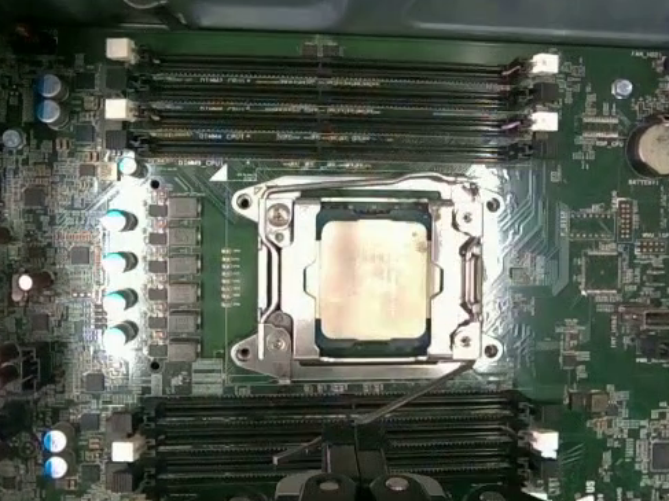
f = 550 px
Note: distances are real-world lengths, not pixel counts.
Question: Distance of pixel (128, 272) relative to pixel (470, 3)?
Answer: approx. 15.2 cm

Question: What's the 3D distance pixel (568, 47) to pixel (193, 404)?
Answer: approx. 19.8 cm

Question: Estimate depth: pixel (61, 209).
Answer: approx. 19.4 cm

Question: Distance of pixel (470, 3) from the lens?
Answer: approx. 18.0 cm

